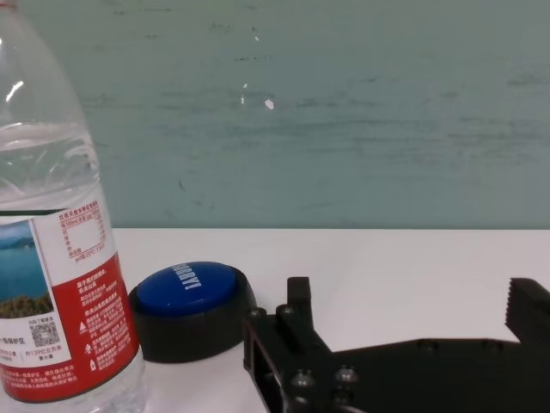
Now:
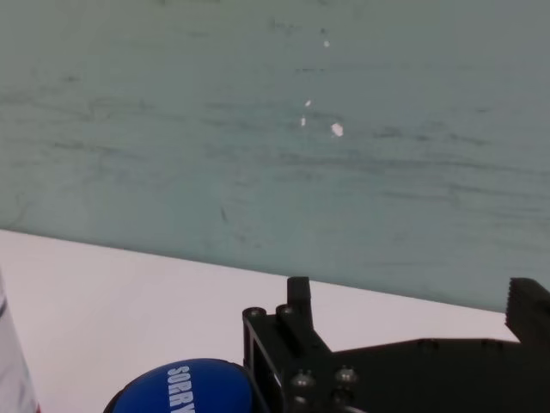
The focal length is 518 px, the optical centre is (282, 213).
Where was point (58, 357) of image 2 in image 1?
hidden
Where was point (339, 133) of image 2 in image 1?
[271, 107]
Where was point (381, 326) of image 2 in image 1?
[316, 247]
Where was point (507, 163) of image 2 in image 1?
[392, 118]
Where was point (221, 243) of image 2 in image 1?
[179, 209]
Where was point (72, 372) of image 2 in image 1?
hidden
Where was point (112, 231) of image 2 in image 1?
hidden
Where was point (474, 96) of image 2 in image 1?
[365, 71]
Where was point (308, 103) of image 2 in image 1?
[245, 86]
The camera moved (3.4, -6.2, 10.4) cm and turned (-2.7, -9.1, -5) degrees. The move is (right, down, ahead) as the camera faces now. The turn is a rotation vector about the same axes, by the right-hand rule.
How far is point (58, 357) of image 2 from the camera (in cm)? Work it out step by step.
Same point in image 1: hidden, so can't triangulate
Depth by eye ≈ 34.8 cm
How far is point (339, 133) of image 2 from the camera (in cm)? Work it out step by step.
Same point in image 1: (271, 107)
Lens distortion: small
With the camera's turn undone = (271, 107) rotated by (2.7, 9.1, 5) degrees = (365, 83)
Disparity in y = 83 - 133 = -50 px
Pixels from centre = 83 - 213 = -130 px
Depth = (focal length * move down - pixels from centre * move ahead) / disparity = (518 * (-6.2) - (-130) * 10.4) / (-50) = (-3211.6 - (-1352)) / (-50) = -1859.6 / (-50) = 37.2 cm
